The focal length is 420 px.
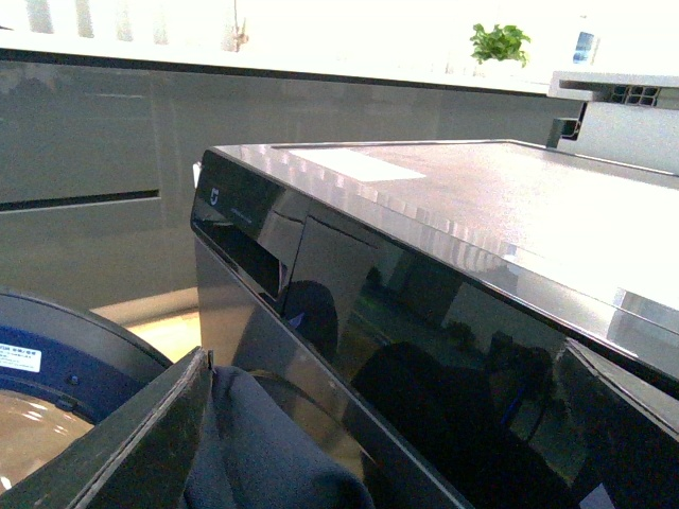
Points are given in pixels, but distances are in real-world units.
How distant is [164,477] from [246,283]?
0.976ft

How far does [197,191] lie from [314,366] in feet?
0.762

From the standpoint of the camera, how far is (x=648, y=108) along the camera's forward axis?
0.572 metres

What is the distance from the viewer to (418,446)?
0.740ft

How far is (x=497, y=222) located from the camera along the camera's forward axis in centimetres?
28.0

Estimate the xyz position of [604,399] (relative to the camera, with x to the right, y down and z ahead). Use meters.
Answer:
(0.052, 0.028, 0.083)

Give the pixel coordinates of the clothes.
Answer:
(264, 456)

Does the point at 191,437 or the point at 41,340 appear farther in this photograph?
the point at 41,340

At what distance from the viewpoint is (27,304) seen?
15.24 inches

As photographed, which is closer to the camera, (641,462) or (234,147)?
(641,462)

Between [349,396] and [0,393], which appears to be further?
[0,393]

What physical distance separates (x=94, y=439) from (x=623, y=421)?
3.71 inches

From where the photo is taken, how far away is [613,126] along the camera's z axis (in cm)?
60.6

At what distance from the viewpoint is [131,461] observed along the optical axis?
68 millimetres

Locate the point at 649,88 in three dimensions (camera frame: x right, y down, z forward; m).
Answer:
(0.420, -0.232, 0.567)

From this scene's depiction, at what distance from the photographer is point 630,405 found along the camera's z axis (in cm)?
7.6

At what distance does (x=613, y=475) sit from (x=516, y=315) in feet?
0.303

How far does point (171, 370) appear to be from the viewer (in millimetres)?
87
